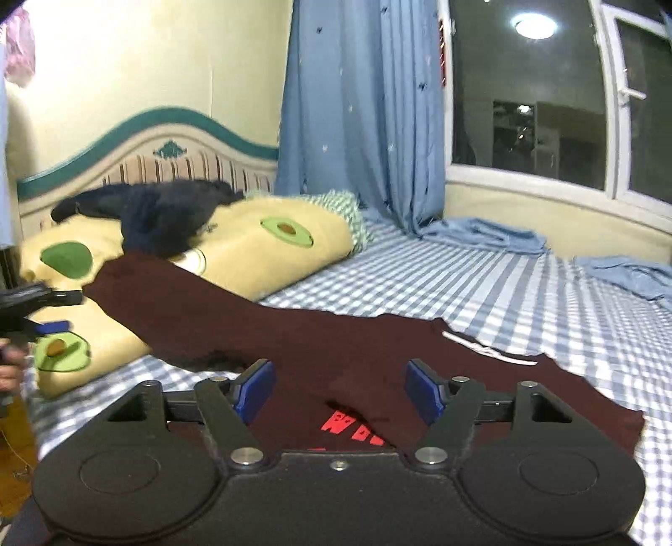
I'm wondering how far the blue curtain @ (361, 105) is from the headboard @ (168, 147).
Approx. 87.4 cm.
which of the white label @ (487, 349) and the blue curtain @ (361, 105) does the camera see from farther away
The blue curtain.
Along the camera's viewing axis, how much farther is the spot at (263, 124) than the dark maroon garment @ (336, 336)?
Approx. 95.4 cm.
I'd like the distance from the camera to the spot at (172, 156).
Approx. 111.4 cm.
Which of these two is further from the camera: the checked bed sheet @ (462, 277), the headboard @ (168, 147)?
The headboard.
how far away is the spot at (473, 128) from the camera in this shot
Approx. 123.3 cm.
